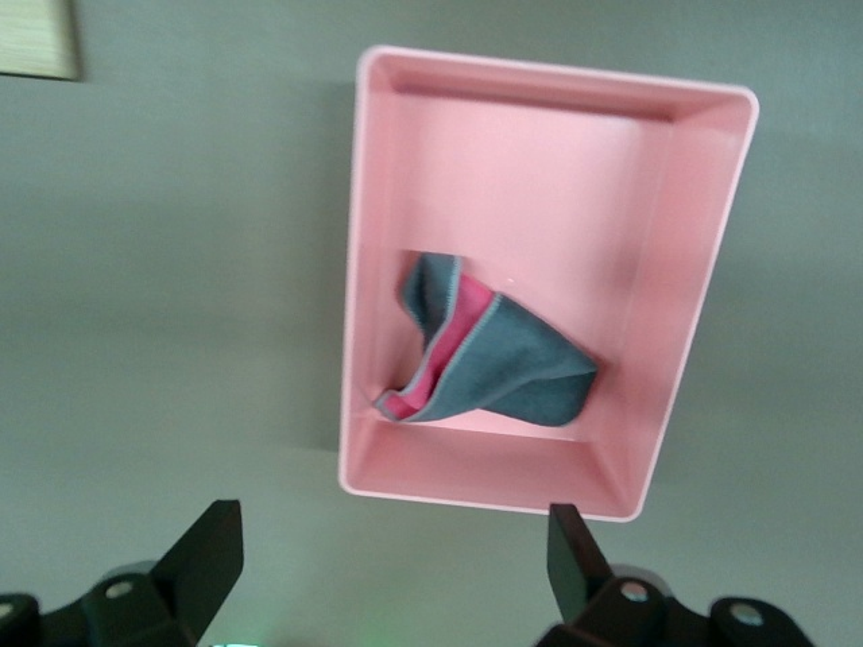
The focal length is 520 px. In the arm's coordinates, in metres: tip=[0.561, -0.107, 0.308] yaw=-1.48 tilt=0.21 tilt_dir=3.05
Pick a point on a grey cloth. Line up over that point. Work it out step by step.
Grey cloth: pixel (514, 367)
Where the gripper would land: (430, 289)
Error right in the image ~ 0.071 m
Error up in the image ~ -0.069 m
Image right, in the arm's axes = (cos(yaw), sin(yaw)) = (cos(-1.48), sin(-1.48)) = (0.091, -0.996)
Image up, in the arm's axes = (-sin(yaw), cos(yaw)) = (0.996, 0.091)
Move = error right * image right + error up * image up = 0.071 * (0.091, -0.996) + (-0.069) * (0.996, 0.091) = (-0.062, -0.077) m
Target = tip + move = (0.561, -0.107) + (-0.062, -0.077) = (0.499, -0.184) m
Length of the move = sqrt((-0.062)**2 + (-0.077)**2) = 0.099 m
Lined up to begin with (within 0.02 m)? 0.099 >= 0.02, so no
